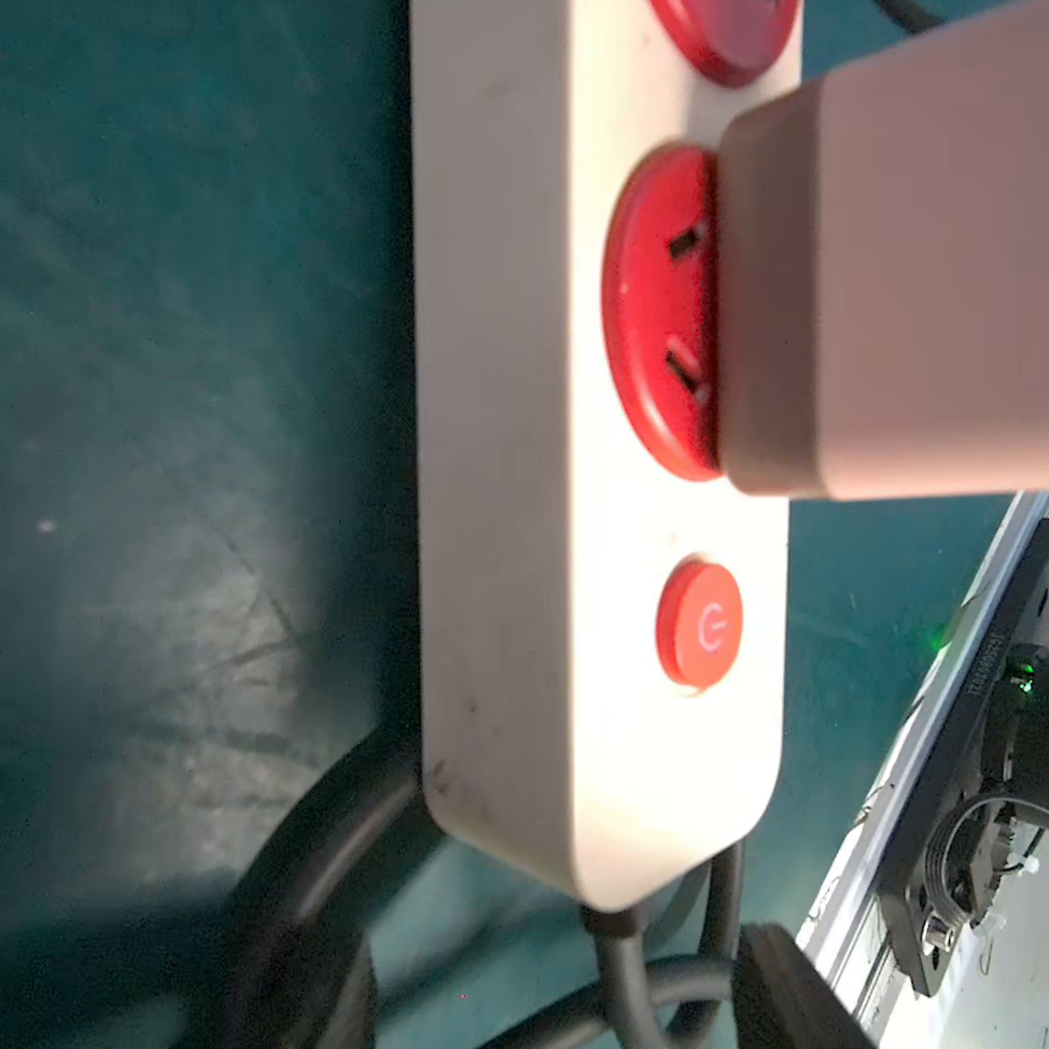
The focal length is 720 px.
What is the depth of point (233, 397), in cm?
8.3
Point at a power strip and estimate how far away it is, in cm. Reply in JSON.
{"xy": [602, 768], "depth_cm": 8.3}
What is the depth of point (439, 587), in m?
0.089
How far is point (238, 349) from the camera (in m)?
0.082
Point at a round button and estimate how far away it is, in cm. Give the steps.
Location: (702, 593)
Edges: (695, 688), (703, 561)
Size in pixels = sqrt((703 - 695)**2 + (688 - 561)**2) = 127 px
Real size ~ 1.5 cm
Distance from the camera = focal length * real size / size in pixels = 720 * 1.5 / 127 = 8.5 cm
